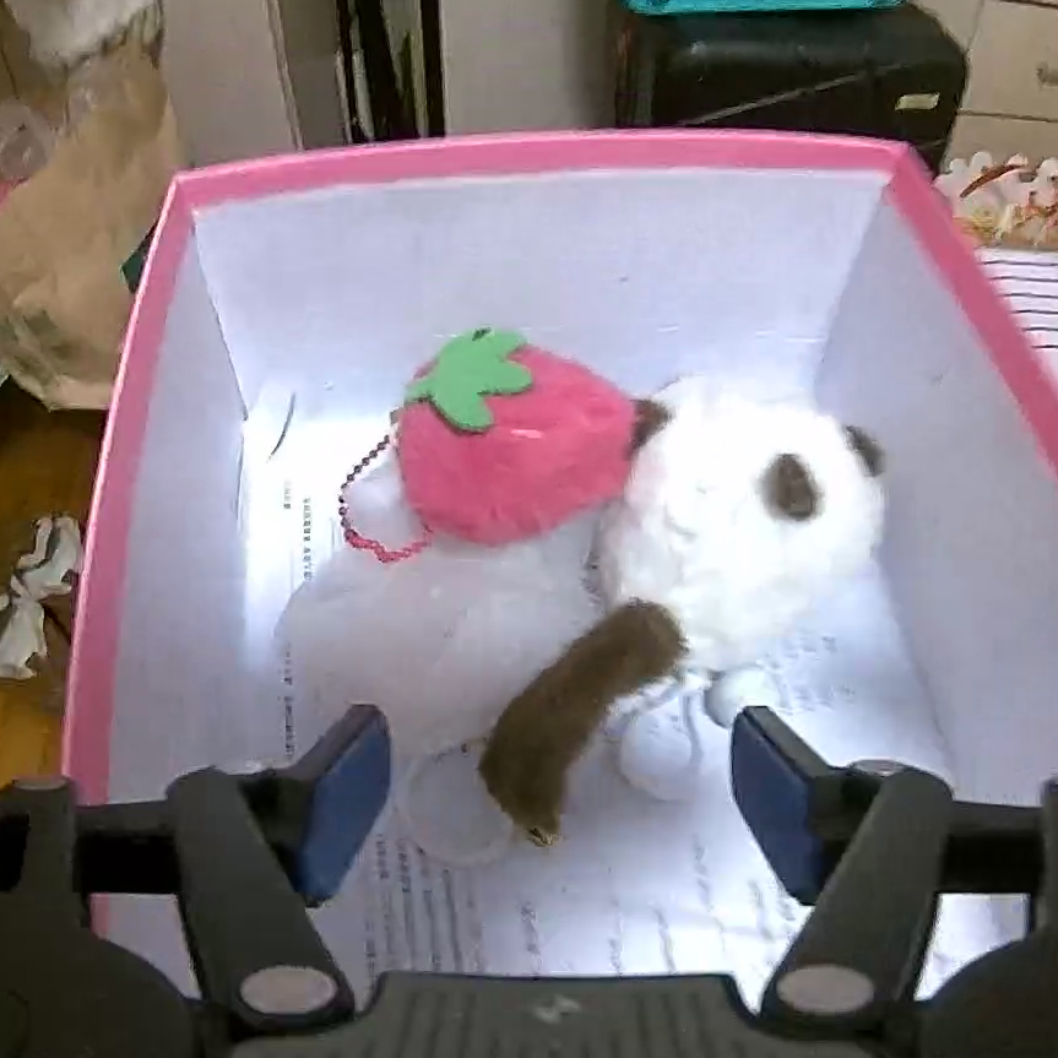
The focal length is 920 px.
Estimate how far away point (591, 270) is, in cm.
25.6
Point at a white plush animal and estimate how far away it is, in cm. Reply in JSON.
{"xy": [738, 516], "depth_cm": 21.0}
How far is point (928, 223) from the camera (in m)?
0.223
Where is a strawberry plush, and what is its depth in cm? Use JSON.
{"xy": [511, 455], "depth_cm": 20.5}
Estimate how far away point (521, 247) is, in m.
0.247
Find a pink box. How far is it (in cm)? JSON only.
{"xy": [101, 541], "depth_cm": 15.3}
